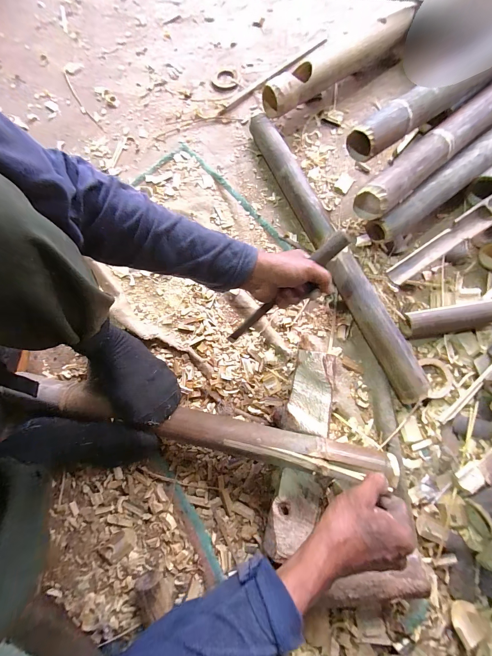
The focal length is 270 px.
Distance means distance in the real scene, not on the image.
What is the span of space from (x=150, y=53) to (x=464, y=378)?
1.032m

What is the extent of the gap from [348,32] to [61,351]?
38.98 inches

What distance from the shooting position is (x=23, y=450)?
396 mm

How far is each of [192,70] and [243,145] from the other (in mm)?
249

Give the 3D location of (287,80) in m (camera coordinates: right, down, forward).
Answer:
(0.087, -0.518, 0.554)

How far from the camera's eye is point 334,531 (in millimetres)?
284

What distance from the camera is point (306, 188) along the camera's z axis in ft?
1.724

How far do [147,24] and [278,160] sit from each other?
1.816ft

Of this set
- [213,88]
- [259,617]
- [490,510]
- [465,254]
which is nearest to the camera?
[259,617]

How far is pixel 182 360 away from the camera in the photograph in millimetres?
520

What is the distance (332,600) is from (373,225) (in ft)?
2.002

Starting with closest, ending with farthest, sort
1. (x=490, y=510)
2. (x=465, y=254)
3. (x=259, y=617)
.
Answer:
(x=259, y=617), (x=490, y=510), (x=465, y=254)

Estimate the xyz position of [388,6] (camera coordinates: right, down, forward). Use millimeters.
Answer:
(387, -874, 723)

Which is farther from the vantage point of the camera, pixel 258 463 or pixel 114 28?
pixel 114 28

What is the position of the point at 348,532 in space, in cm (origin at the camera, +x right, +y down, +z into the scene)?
(10.8, 21.6, 28.1)

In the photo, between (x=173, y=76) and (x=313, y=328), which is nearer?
(x=313, y=328)

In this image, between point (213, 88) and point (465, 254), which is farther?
point (213, 88)

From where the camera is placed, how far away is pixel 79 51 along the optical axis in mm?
672

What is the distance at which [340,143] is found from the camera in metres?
0.610

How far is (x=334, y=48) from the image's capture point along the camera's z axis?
662 millimetres

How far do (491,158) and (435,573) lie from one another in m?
0.766

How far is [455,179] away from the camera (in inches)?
19.91

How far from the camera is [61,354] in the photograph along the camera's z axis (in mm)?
516
